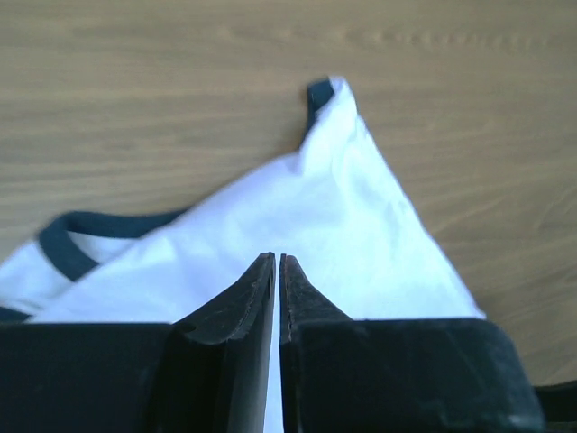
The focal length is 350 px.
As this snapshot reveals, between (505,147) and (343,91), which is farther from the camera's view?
(505,147)

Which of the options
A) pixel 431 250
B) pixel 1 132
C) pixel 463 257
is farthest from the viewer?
pixel 463 257

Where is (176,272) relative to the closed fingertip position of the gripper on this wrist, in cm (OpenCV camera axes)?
(-6.2, 1.4, 5.9)

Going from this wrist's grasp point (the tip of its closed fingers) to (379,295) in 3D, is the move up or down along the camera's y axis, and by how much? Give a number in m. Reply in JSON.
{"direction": "down", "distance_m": 0.038}

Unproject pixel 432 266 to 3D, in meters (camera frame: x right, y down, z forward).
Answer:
(0.111, 0.035, 0.277)

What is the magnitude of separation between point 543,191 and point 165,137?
350 millimetres

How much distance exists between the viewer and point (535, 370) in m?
0.33

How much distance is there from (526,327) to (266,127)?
0.982 ft

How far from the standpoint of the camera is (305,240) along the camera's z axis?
0.24 metres

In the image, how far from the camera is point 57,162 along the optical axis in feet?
0.66

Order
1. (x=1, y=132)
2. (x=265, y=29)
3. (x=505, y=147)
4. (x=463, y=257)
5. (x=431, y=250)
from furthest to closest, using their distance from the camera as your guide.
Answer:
1. (x=505, y=147)
2. (x=463, y=257)
3. (x=431, y=250)
4. (x=265, y=29)
5. (x=1, y=132)

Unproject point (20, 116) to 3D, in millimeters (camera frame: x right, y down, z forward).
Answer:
(-153, -59, 197)

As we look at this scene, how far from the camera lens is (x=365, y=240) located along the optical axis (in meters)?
0.26

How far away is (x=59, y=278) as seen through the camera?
0.19m

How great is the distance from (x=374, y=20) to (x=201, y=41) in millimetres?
144

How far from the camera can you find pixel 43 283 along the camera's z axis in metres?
0.19

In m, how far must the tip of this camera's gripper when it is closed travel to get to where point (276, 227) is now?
0.09

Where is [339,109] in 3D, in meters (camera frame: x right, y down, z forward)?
(0.035, -0.080, 0.253)

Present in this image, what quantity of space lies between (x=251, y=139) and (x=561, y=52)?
0.35m

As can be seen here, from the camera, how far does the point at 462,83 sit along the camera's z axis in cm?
31.4

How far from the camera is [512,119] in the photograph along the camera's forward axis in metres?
0.33

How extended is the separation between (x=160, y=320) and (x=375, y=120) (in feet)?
0.70

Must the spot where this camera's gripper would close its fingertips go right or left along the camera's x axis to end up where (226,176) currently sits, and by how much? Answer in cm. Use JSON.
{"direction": "left", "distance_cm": 3.7}

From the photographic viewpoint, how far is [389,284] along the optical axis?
26.3cm

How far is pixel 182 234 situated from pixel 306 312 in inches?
5.72

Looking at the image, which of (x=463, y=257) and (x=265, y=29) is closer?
(x=265, y=29)

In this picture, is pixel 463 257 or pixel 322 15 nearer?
pixel 322 15
